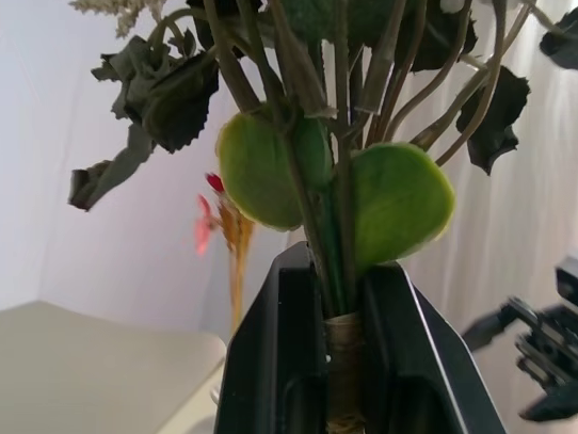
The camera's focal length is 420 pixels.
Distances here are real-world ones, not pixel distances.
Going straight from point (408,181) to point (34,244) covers 0.833 m.
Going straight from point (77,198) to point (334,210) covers 0.085 m.
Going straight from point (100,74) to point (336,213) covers 0.094 m.
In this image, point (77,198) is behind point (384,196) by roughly 0.049 m.
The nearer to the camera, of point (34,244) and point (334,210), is point (334,210).
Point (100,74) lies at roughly 0.126 m from the camera.
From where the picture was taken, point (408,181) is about 0.072 m away.
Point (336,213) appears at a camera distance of 0.072 m.
